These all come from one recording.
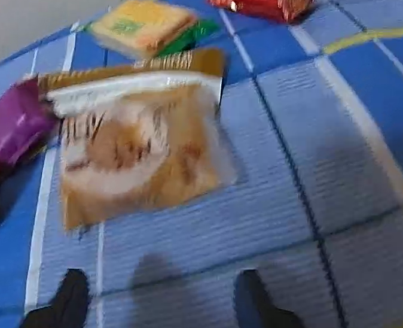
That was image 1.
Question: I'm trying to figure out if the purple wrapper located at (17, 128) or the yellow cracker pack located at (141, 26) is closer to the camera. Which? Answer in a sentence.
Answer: In the depth comparison of the purple wrapper located at (17, 128) and the yellow cracker pack located at (141, 26), the closer one is the purple wrapper.

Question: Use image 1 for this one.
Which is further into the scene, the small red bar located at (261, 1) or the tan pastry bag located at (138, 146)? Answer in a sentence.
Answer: Between the small red bar located at (261, 1) and the tan pastry bag located at (138, 146), the object deeper in the scene is the small red bar.

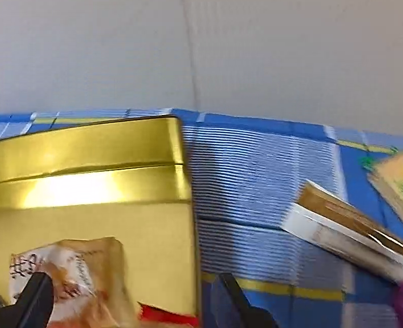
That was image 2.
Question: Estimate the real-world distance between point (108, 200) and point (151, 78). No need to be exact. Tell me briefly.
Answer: Point (151, 78) lies at a distance from point (108, 200) of about 17cm.

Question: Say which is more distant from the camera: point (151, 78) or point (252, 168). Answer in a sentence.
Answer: Seen from the camera, of point (151, 78) and point (252, 168) the further one is point (151, 78).

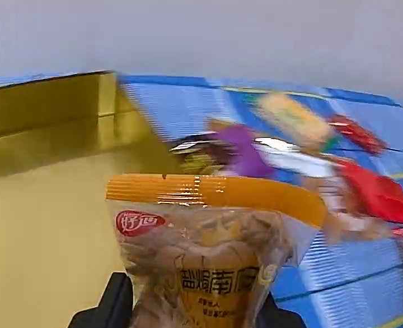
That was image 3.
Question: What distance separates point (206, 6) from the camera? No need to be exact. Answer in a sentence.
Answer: Seen from the camera, point (206, 6) lies at a depth of 39cm.

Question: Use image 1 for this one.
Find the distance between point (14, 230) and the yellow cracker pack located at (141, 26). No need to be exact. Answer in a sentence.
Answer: Taking depth into account, point (14, 230) and the yellow cracker pack located at (141, 26) are 16cm apart.

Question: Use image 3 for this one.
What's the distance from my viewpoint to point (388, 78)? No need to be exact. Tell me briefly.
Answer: Measured from the camera, point (388, 78) is 57cm away.

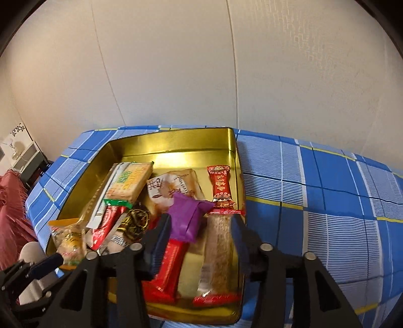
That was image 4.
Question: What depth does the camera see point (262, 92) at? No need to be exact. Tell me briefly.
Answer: Measured from the camera, point (262, 92) is 28cm away.

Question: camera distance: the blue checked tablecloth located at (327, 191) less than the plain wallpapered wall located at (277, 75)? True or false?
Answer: true

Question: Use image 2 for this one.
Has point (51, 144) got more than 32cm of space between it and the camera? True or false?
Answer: false

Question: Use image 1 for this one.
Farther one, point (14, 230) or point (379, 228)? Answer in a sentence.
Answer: Comparing point (14, 230) with point (379, 228), the object at greater depth is point (14, 230).

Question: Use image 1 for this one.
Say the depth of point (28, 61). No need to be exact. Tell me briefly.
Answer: Point (28, 61) lies at roughly 31cm from the camera.

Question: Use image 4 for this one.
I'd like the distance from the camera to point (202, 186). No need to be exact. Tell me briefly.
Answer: Point (202, 186) is at a depth of 24cm.

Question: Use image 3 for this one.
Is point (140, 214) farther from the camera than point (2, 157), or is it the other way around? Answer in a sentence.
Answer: As for point (140, 214) and point (2, 157), the farther away is point (2, 157).

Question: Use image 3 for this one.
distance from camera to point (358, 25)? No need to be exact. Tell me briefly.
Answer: The distance between the lens and point (358, 25) is 47cm.

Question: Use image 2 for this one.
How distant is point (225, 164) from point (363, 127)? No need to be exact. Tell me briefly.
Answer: The straight-line distance between point (363, 127) and point (225, 164) is 19cm.

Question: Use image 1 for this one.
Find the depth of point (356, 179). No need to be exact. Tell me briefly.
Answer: The depth of point (356, 179) is 14cm.

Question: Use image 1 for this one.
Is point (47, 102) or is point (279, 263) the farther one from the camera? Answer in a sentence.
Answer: Of point (47, 102) and point (279, 263), the one with the larger depth is point (47, 102).

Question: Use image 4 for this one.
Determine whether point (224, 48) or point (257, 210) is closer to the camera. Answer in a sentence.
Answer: Between point (224, 48) and point (257, 210), the one that comes first in depth is point (257, 210).

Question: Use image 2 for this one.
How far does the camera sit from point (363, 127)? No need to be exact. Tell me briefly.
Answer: Point (363, 127) has a depth from the camera of 34cm.

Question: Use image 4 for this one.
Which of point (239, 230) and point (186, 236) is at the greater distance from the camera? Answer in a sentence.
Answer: Of the two, point (239, 230) and point (186, 236), the farther is point (186, 236).

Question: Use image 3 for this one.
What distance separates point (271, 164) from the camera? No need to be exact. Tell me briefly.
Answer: Looking through the camera, point (271, 164) is about 30cm away.

